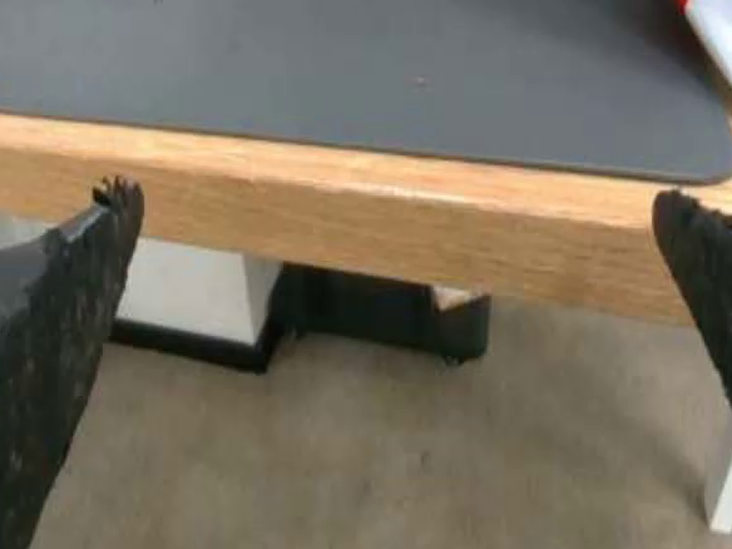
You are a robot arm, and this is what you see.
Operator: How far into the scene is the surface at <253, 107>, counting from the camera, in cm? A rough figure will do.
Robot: It's roughly 21 cm from the lens.
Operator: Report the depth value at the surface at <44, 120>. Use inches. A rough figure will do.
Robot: 9 in, roughly.
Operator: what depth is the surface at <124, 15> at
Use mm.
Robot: 278 mm from the camera.
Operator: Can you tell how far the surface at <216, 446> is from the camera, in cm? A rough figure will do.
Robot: It's 113 cm away.
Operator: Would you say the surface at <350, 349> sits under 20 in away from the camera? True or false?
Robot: false
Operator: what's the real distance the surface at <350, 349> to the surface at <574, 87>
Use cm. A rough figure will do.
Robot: Close to 108 cm.
